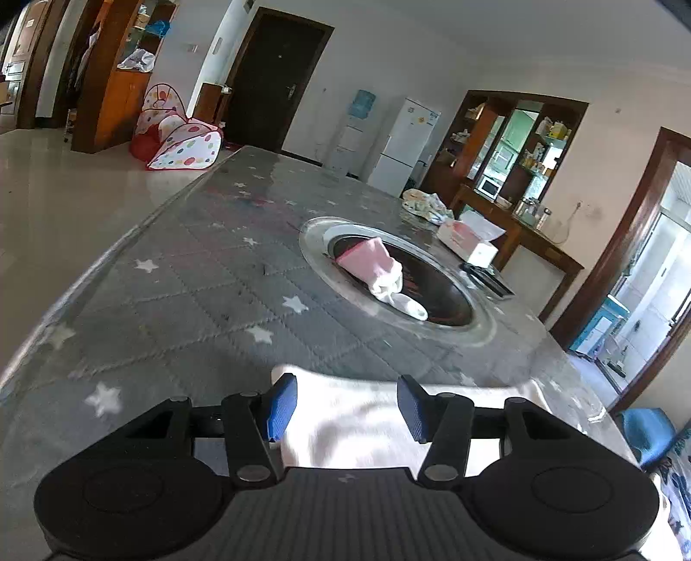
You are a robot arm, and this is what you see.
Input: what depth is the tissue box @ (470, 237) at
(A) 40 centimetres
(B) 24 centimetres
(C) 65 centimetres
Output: (C) 65 centimetres
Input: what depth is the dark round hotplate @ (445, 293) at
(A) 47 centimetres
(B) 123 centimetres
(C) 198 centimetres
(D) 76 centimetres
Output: (A) 47 centimetres
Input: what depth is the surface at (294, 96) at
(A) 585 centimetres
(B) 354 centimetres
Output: (B) 354 centimetres
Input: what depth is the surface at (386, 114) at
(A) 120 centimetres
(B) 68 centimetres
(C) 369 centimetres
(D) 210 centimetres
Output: (C) 369 centimetres
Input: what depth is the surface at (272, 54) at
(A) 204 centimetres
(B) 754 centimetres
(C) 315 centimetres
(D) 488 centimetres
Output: (C) 315 centimetres
